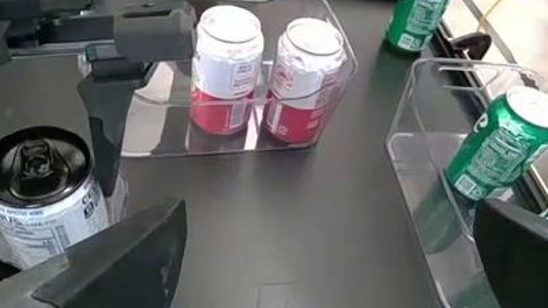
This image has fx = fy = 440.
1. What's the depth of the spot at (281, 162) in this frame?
Depth: 47.3 cm.
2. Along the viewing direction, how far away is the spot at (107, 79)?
20.9 cm.
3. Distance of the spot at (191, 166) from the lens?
I'd say 45.0 cm.
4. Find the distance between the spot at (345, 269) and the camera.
Depth: 40.6 cm.
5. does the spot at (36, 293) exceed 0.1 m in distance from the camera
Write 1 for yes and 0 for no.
0
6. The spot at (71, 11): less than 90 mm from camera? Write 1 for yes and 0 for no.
0
